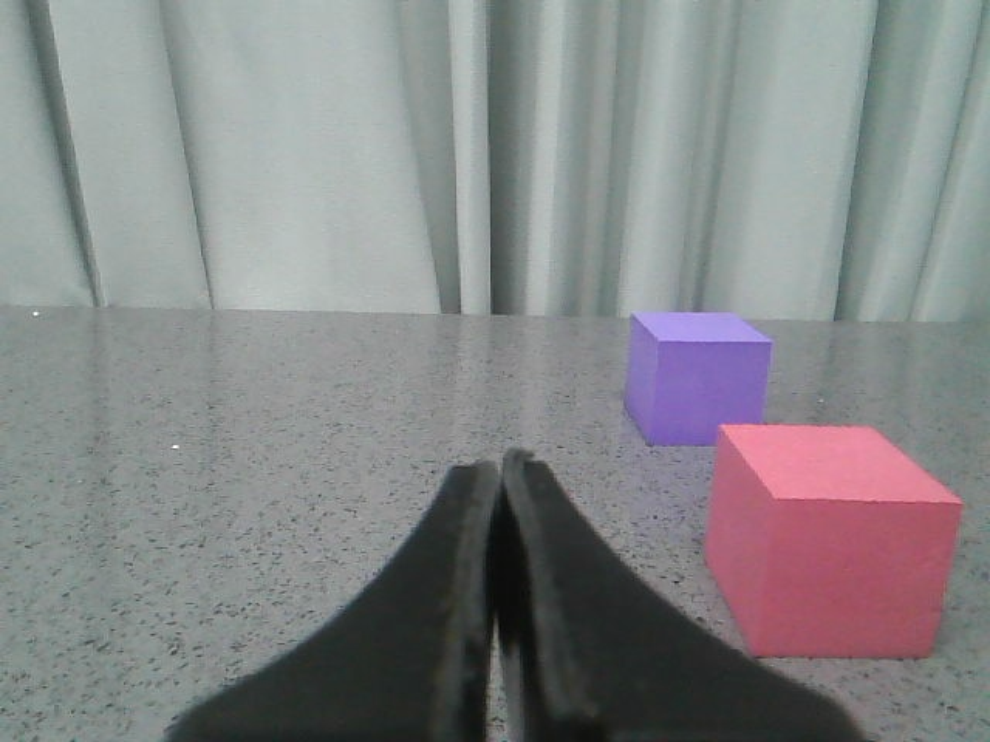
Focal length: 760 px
Prompt: If objects were handed over in order from the top of the image to the bottom, which of the purple cube near (x=699, y=364) or the pink-red cube near (x=829, y=541) would be handed over first?
1) the pink-red cube 2) the purple cube
Response: 2

Prompt: If a waterline drawn on the image rose steadily from its bottom edge, which of the pink-red cube near (x=829, y=541) or the purple cube near (x=699, y=364) would it reach last?
1) the pink-red cube 2) the purple cube
Response: 2

